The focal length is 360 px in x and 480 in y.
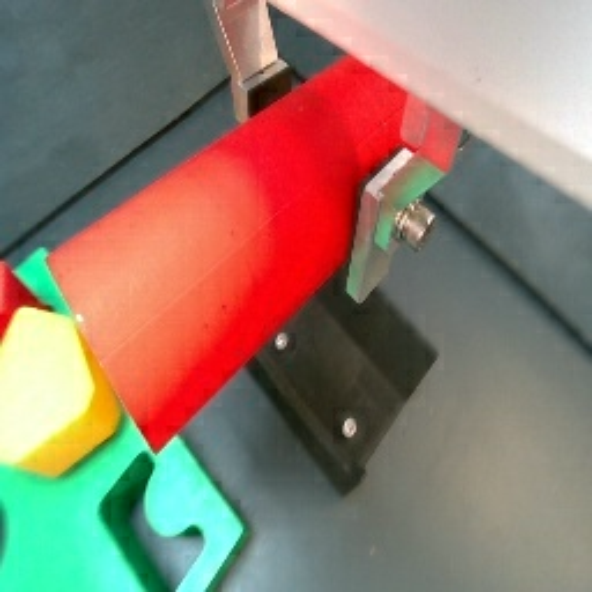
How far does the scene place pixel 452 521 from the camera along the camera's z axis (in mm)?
266

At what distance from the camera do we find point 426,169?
0.357 ft

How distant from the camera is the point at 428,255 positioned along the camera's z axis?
349 mm

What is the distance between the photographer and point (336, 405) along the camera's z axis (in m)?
0.29

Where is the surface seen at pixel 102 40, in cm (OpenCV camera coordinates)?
(-18.2, -18.9, 35.0)

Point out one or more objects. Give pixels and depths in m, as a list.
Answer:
- dark fixture (350, 382): 0.296 m
- green board (172, 521): 0.219 m
- red peg (232, 243): 0.103 m

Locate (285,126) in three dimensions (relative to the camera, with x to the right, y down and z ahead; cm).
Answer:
(-0.1, -4.4, 12.1)

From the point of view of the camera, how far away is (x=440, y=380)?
1.001 feet

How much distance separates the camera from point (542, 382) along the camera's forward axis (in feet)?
1.00

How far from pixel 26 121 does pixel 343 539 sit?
384 mm

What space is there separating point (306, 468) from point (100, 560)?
143mm

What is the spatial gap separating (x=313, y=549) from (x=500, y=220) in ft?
0.90

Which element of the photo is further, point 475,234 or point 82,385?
point 475,234

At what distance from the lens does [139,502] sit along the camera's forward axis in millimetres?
262

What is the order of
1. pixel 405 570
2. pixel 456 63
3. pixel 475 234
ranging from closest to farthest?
pixel 456 63 < pixel 405 570 < pixel 475 234

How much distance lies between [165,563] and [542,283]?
0.36 meters

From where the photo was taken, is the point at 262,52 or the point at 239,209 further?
the point at 262,52

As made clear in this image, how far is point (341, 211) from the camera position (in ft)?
0.41
